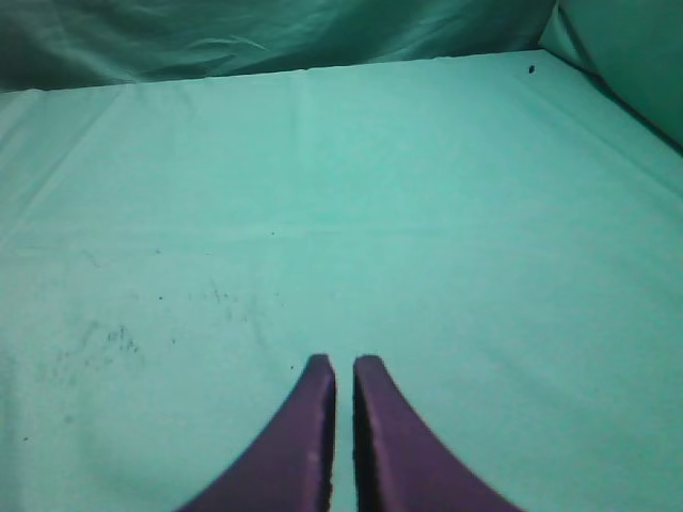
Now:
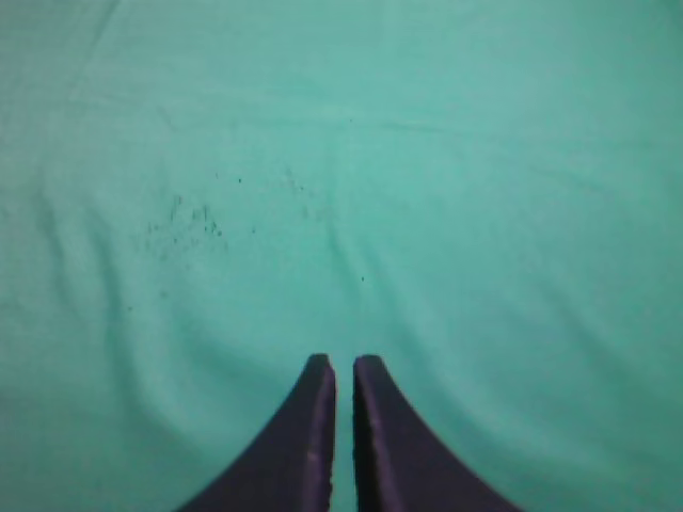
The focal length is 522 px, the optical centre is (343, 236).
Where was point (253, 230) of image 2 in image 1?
[173, 341]
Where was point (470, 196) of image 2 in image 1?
[394, 278]
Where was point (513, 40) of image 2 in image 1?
[415, 157]
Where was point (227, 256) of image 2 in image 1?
[143, 369]
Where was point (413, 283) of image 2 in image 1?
[346, 363]
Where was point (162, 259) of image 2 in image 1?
[70, 384]
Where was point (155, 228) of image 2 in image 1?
[65, 355]
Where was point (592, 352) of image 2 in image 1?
[545, 400]
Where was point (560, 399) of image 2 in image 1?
[522, 455]
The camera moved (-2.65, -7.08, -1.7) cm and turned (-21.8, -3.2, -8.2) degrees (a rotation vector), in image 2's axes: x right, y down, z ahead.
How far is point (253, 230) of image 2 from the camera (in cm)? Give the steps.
Same point in image 1: (173, 341)
Lens distortion: small
With the camera's turn undone = (173, 341) rotated by (21.8, 3.2, 8.2) degrees = (205, 117)
Disparity in y = 117 − 230 = -113 px
Pixels from centre = 117 − 236 = -119 px
Depth = (focal length × move down − pixels from centre × move ahead) ÷ disparity = (522 × (-7.08) − (-119) × (-1.7)) ÷ (-113) = (-3695.76 − 202.3) ÷ (-113) = -3898.06 ÷ (-113) = 34.5 cm
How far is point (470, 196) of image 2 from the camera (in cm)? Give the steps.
Same point in image 1: (394, 278)
Lens distortion: small
With the camera's turn undone = (394, 278) rotated by (21.8, 3.2, 8.2) degrees = (435, 84)
Disparity in y = 84 − 196 = -112 px
Pixels from centre = 84 − 236 = -152 px
Depth = (focal length × move down − pixels from centre × move ahead) ÷ disparity = (522 × (-7.08) − (-152) × (-1.7)) ÷ (-112) = (-3695.76 − 258.4) ÷ (-112) = -3954.16 ÷ (-112) = 35.3 cm
